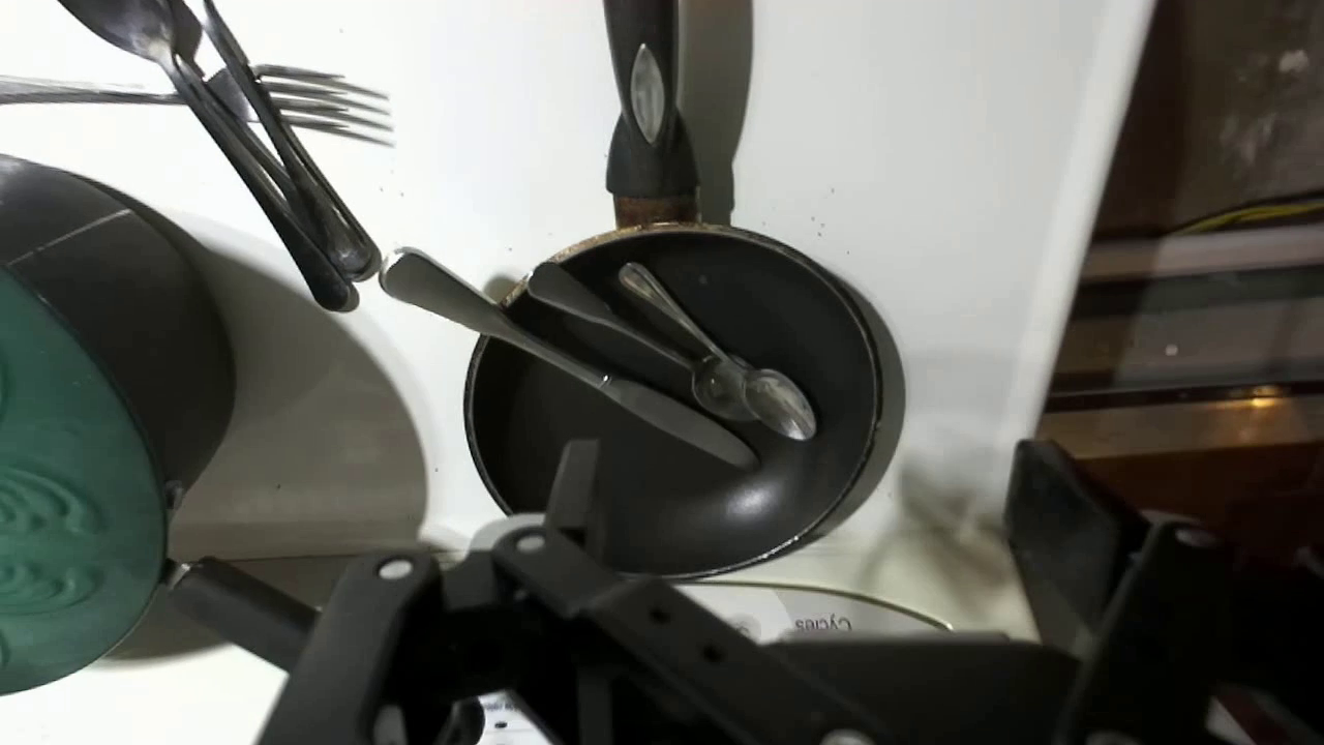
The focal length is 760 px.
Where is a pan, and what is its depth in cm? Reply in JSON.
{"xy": [117, 365], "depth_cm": 26.8}
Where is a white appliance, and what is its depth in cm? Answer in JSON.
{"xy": [935, 110], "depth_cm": 34.7}
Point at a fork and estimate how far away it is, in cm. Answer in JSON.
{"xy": [324, 105], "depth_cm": 33.1}
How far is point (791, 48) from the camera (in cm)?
33.2
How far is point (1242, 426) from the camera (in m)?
1.39
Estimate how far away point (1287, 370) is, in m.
1.41
